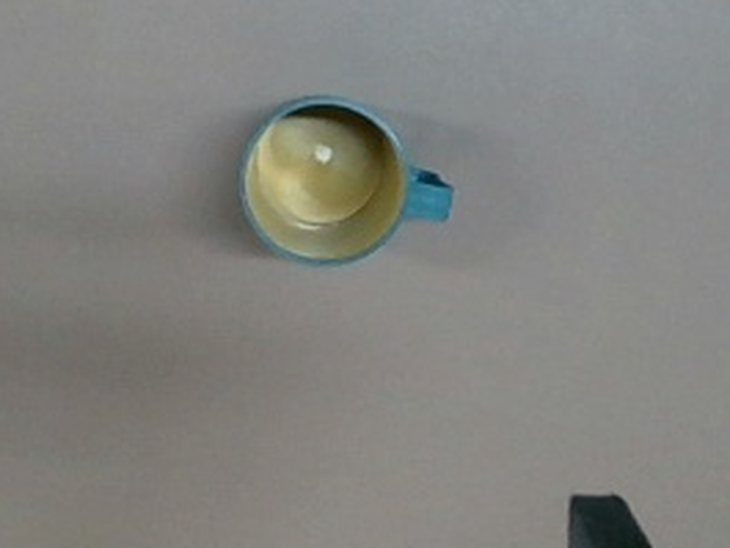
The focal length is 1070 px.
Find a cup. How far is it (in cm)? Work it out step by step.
Location: (329, 180)
Endpoints: (275, 249), (392, 132)
Span in pixels = √((392 - 275)² + (249 - 132)²) = 165 px
Physical span ≈ 9.1 cm
Depth = focal length × physical span / span in pixels = 1070 × 9.1 / 165 = 59.0 cm
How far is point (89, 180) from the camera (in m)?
0.61
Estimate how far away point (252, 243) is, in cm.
61.2
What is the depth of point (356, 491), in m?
0.62
